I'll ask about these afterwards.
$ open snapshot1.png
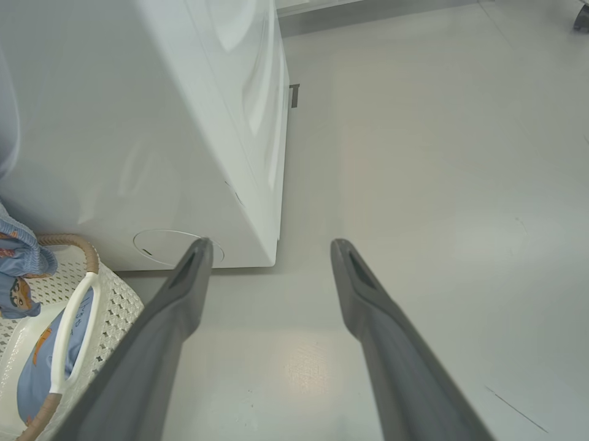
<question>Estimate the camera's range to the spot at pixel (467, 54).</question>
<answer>The range from the camera to the spot at pixel (467, 54) is 663 millimetres.</answer>
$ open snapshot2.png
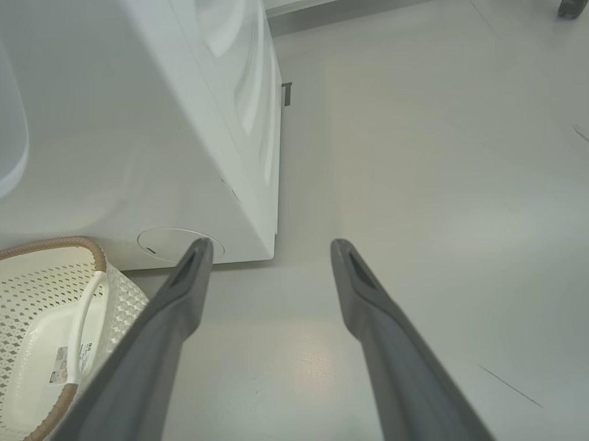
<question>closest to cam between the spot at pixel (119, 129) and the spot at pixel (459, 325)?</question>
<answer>Between the spot at pixel (119, 129) and the spot at pixel (459, 325), the one more in the foreground is the spot at pixel (119, 129).</answer>
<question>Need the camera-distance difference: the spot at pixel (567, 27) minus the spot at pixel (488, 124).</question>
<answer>The difference in camera distance, the spot at pixel (567, 27) minus the spot at pixel (488, 124), is 115 millimetres.</answer>
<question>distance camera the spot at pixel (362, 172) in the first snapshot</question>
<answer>From the look of it, the spot at pixel (362, 172) in the first snapshot is 509 millimetres from the camera.</answer>
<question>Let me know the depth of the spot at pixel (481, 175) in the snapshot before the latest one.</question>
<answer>Measured from the camera, the spot at pixel (481, 175) in the snapshot before the latest one is 470 millimetres away.</answer>
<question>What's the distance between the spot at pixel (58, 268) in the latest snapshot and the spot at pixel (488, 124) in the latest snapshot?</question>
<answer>The actual distance between the spot at pixel (58, 268) in the latest snapshot and the spot at pixel (488, 124) in the latest snapshot is close to 691 millimetres.</answer>
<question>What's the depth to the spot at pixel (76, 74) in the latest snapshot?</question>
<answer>Along the camera's viewing axis, the spot at pixel (76, 74) in the latest snapshot is 185 millimetres out.</answer>
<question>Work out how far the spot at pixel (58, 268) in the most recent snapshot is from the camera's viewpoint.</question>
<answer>The distance between the lens and the spot at pixel (58, 268) in the most recent snapshot is 375 millimetres.</answer>
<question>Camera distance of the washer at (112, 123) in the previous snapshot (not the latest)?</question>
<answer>The camera sees the washer at (112, 123) in the previous snapshot (not the latest) at a depth of 204 millimetres.</answer>
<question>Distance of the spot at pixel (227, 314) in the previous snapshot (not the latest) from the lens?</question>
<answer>The camera sees the spot at pixel (227, 314) in the previous snapshot (not the latest) at a depth of 387 millimetres.</answer>
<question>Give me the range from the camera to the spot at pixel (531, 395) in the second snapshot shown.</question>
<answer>The distance from the camera to the spot at pixel (531, 395) in the second snapshot shown is 297 millimetres.</answer>
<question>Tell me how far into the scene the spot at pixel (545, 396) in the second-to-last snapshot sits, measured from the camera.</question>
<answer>The scene depth at the spot at pixel (545, 396) in the second-to-last snapshot is 292 millimetres.</answer>
